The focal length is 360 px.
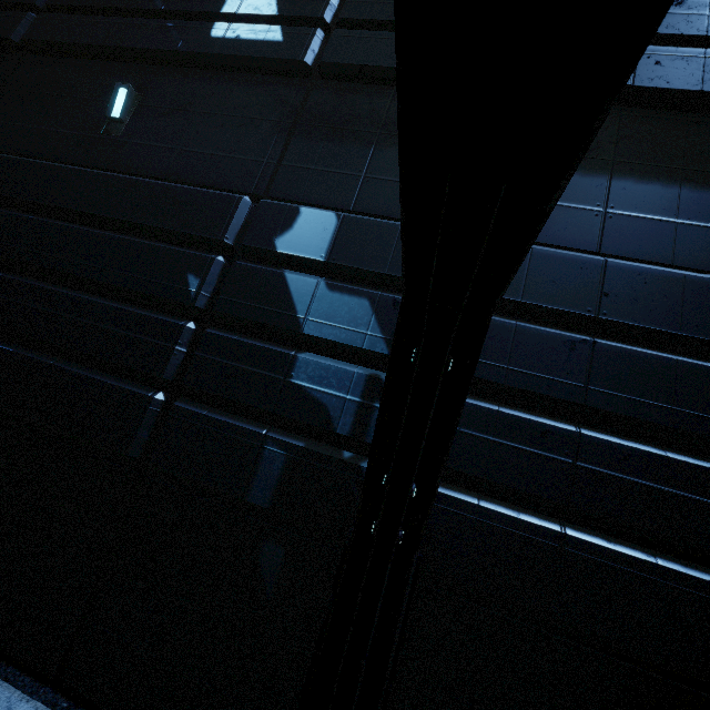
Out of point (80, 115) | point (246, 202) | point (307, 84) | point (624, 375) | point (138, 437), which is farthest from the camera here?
point (80, 115)

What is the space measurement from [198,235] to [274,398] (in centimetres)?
251

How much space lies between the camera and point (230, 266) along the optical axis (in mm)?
4746

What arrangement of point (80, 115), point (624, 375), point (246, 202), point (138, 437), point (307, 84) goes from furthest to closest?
point (80, 115) > point (307, 84) > point (246, 202) > point (138, 437) > point (624, 375)

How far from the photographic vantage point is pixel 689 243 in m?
3.96

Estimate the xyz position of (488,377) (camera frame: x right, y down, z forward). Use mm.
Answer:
(1374, 234, 3648)

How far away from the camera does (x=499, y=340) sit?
3742mm

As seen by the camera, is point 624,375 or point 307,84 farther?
point 307,84

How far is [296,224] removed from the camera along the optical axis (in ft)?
14.8

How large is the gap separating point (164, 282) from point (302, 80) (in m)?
3.85

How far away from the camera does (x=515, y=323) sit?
3.77 meters

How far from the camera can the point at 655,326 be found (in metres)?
3.56

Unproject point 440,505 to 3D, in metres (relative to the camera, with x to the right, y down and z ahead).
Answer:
(0.82, 1.43, 3.38)

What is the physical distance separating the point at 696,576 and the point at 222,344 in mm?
4976

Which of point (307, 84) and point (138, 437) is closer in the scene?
point (138, 437)

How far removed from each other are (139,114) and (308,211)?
3.86m

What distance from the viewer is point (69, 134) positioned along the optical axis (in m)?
5.95

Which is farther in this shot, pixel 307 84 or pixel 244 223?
pixel 307 84

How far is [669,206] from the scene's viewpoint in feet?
13.5

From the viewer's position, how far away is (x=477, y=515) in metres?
3.31

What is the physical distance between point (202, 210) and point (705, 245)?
19.9 feet

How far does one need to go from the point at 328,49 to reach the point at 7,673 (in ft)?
28.3

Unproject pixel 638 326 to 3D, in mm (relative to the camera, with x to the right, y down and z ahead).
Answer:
(2868, -286, 3592)
